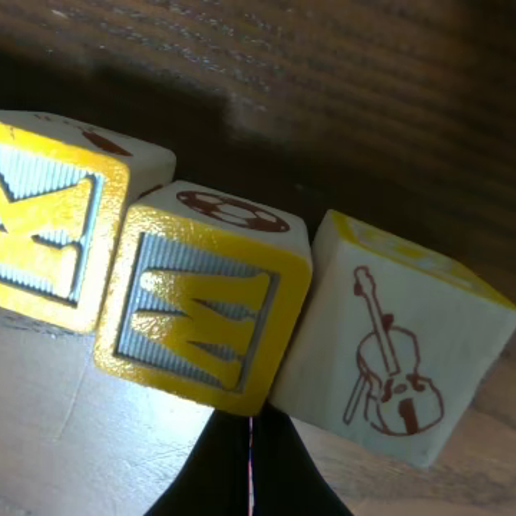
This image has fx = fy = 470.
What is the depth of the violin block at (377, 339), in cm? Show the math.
True size ≈ 2.9 cm
Edge pixels: (306, 309), (477, 382)
Apparent size = √((477 - 306)² + (382 - 309)²) = 186 px
Depth = focal length × true size / apparent size = 470 × 2.9 / 186 = 7.3 cm
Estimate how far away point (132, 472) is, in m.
0.120
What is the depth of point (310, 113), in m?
0.093
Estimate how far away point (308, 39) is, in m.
0.089
